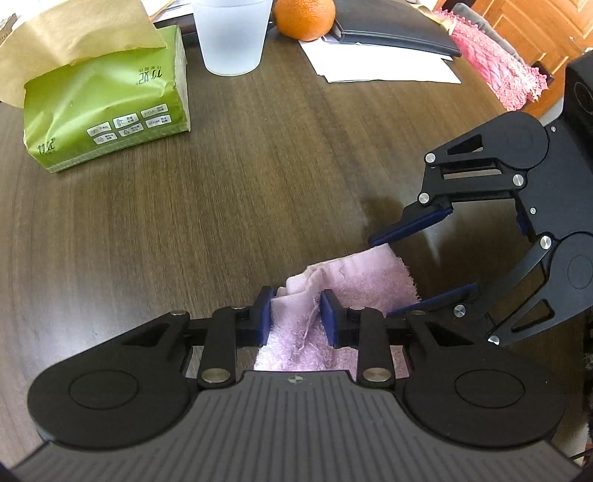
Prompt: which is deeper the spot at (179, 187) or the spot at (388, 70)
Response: spot at (388, 70)

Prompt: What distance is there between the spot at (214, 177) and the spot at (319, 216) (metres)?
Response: 0.078

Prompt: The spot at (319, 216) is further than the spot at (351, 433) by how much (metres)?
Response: 0.143

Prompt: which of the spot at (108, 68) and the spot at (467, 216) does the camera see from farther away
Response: spot at (467, 216)

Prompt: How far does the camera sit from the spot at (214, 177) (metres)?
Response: 0.185

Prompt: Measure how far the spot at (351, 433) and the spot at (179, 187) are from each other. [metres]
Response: 0.179

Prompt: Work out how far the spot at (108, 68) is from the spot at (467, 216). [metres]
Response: 0.303

